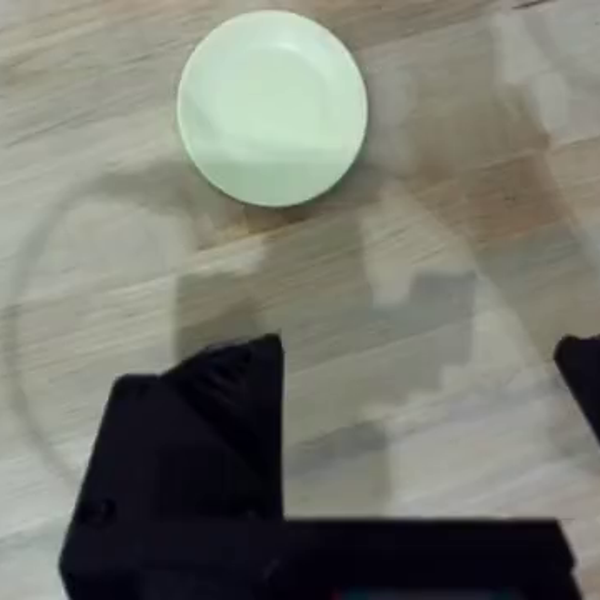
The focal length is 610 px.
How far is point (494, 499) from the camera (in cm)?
41.8
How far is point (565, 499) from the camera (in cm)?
42.3
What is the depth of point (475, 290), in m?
0.40
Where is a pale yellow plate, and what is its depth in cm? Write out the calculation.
Location: (272, 92)
Opposite edges: (177, 108), (367, 108)
Size in pixels = 367 - 177 = 190 px
Actual size ≈ 11.5 cm
Distance = focal length · actual size / size in pixels = 610 · 11.5 / 190 = 36.9 cm
